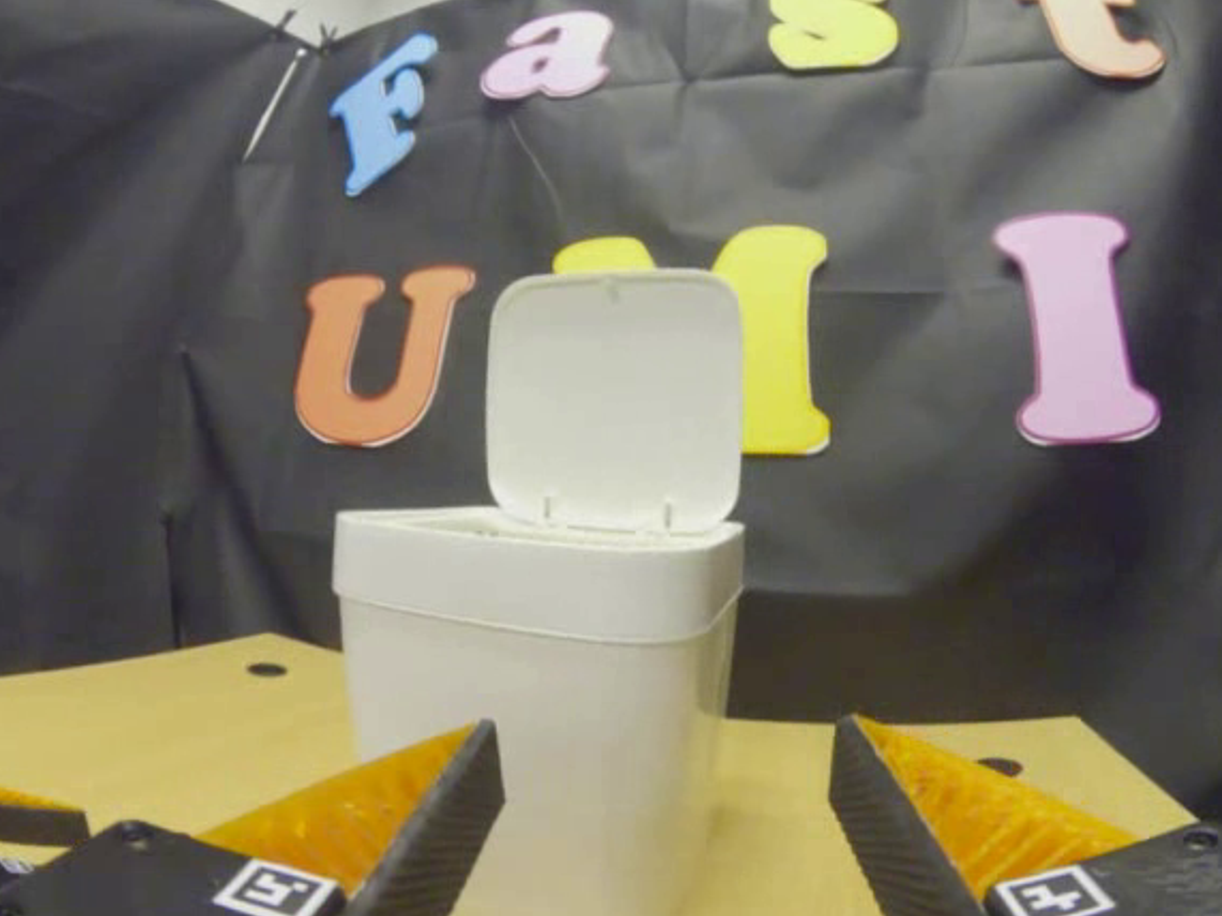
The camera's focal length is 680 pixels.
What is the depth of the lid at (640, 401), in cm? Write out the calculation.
True size ≈ 18.8 cm
Endpoints: (486, 401), (741, 401)
Apparent size = 741 - 486 = 255 px
Depth = focal length · true size / apparent size = 680 · 18.8 / 255 = 50.1 cm
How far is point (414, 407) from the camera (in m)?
0.90
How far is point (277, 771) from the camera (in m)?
0.47
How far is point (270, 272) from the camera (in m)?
1.03
